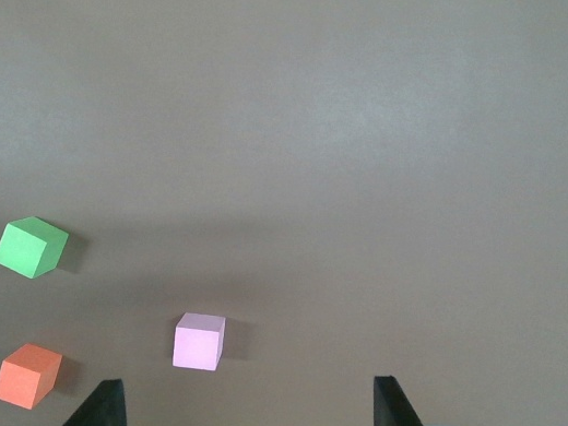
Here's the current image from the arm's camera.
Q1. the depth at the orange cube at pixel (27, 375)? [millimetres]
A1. about 611 mm

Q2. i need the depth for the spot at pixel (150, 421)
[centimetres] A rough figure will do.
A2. about 68 cm

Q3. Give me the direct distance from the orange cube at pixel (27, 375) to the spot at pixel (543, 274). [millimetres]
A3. about 777 mm

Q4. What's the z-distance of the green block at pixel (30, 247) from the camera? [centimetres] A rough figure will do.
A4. about 58 cm

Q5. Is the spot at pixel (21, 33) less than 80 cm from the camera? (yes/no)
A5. yes

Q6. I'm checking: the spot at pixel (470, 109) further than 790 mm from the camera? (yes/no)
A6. no

